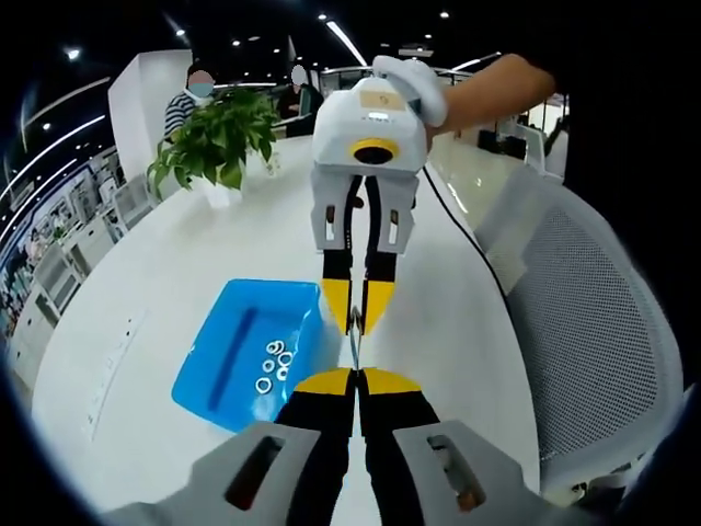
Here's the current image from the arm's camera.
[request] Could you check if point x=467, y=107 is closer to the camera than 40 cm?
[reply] yes
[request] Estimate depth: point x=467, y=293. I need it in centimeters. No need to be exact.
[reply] around 29 cm
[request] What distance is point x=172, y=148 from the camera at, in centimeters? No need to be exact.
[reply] around 39 cm
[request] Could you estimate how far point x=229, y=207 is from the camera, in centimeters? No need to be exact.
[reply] around 58 cm
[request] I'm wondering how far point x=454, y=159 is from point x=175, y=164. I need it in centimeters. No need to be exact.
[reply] around 427 cm
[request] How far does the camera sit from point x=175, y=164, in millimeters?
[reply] around 405 mm
